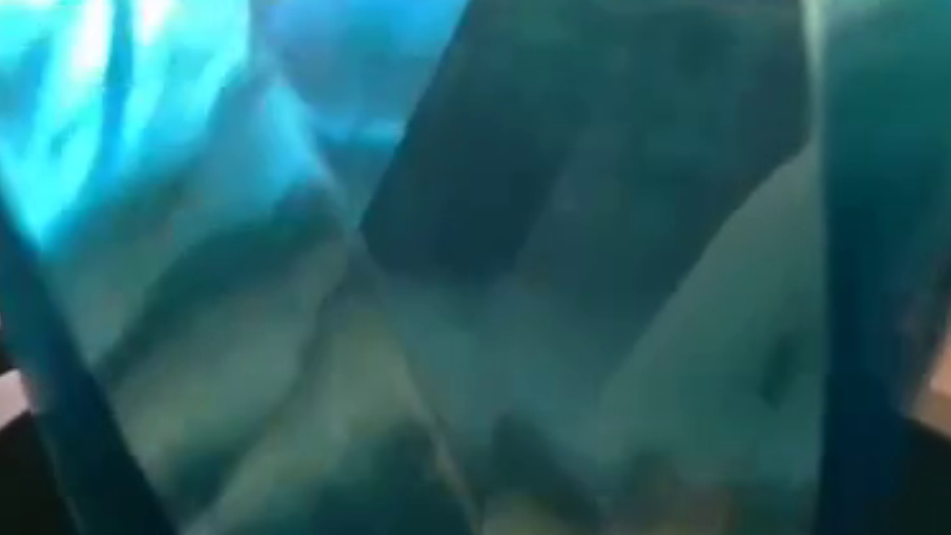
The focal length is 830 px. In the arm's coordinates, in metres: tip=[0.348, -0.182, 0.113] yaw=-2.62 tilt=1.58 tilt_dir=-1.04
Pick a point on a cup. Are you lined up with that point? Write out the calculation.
Cup: at (502, 247)
Going straight down, the gripper lands: below the picture
Error right in the picture ~ -0.005 m
Error up in the picture ~ -0.036 m, ignoring height (the point only appears above the landing spot because of the viewpoint)
Picture right, in the arm's axes = (cos(yaw), sin(yaw)) = (cos(-2.62), sin(-2.62)) = (-0.867, -0.498)
Picture up, in the arm's axes = (-sin(yaw), cos(yaw)) = (0.498, -0.867)
Move = error right * picture right + error up * picture up = -0.005 * (-0.867, -0.498) + (-0.036) * (0.498, -0.867) = (-0.014, 0.034) m
Target = tip + move = (0.348, -0.182) + (-0.014, 0.034) = (0.334, -0.148) m
Length of the move = sqrt((-0.014)**2 + 0.034**2) = 0.037 m
Lined up (within 0.02 m)? 0.037 >= 0.02, so no
